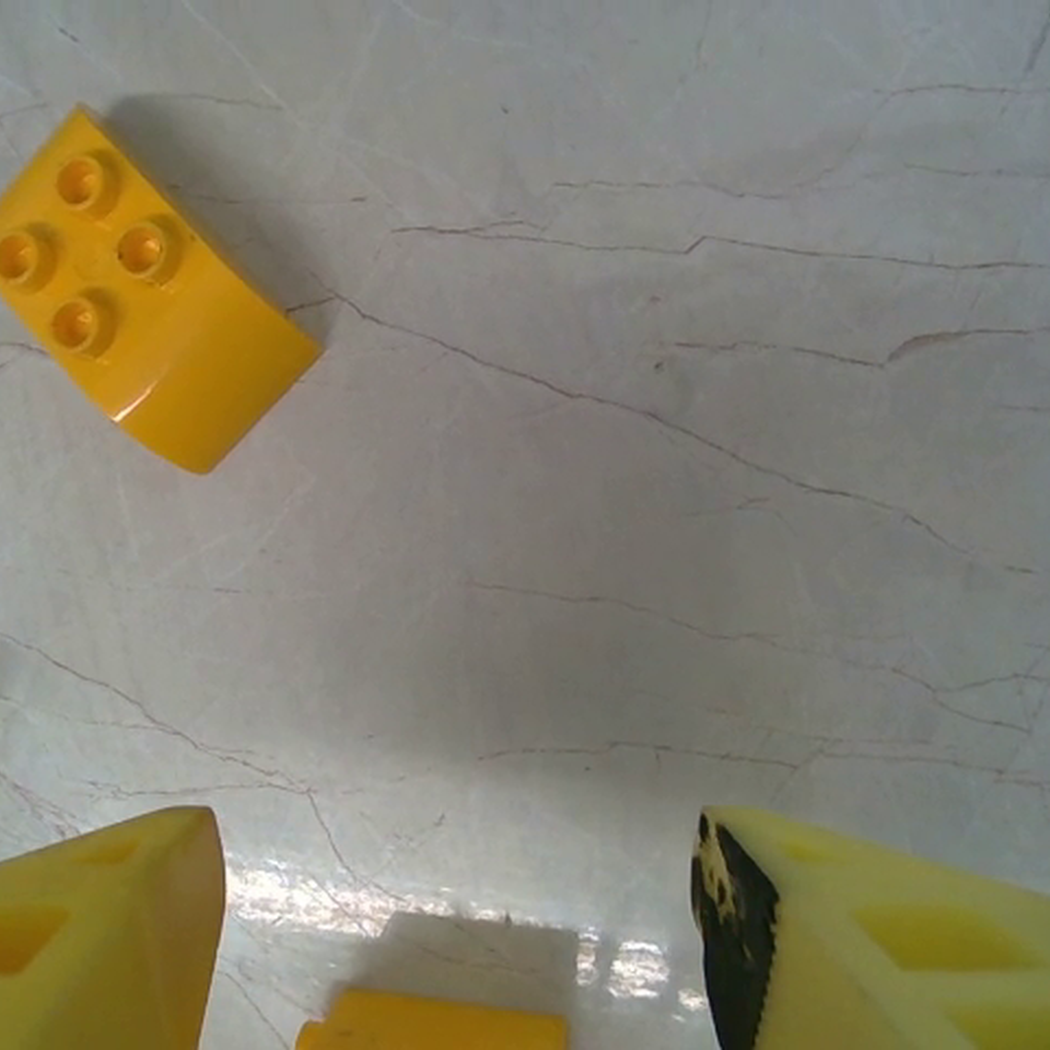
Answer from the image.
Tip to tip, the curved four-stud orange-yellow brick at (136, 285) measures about 2 inches.
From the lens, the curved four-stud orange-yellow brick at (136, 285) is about 5 inches away.
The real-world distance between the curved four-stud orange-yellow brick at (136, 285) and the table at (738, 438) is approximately 4 inches.
